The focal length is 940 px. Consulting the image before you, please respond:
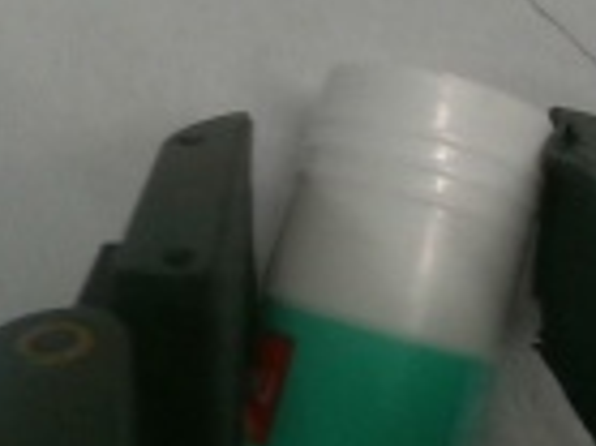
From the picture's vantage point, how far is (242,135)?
3.53 inches

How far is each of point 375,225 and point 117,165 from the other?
40mm

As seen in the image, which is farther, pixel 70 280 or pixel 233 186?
pixel 70 280

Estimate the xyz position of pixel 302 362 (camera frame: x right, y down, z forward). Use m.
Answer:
(0.000, 0.013, 0.088)

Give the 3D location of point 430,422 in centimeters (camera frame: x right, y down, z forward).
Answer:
(1.2, 1.8, 8.8)

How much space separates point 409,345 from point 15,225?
54 millimetres

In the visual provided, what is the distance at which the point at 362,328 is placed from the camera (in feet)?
0.284

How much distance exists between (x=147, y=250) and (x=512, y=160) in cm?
3.7

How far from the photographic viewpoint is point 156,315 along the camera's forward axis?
0.069 m

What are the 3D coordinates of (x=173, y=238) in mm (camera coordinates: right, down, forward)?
(-10, 1, 72)

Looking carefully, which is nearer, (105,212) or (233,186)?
(233,186)

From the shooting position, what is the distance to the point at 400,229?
8.8 centimetres

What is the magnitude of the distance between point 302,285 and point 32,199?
4.1 cm

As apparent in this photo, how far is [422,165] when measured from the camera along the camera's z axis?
0.291ft

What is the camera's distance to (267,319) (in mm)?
91

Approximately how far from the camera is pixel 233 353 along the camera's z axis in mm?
73

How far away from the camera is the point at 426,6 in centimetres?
11.5

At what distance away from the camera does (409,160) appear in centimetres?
8.9
